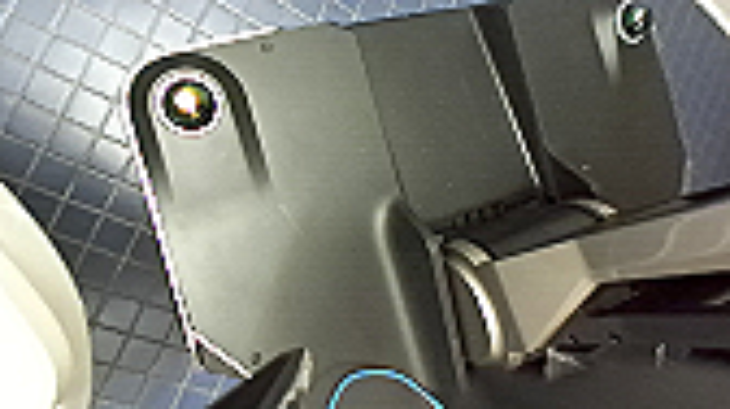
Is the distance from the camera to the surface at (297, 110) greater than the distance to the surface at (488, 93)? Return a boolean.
false
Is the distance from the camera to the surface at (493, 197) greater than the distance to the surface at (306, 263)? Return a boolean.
true
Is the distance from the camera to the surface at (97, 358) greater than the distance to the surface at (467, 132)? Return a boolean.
true
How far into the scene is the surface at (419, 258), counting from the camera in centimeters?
About 36.6 centimeters.
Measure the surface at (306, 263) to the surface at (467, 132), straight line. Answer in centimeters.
Best guess: 24.9 centimeters.
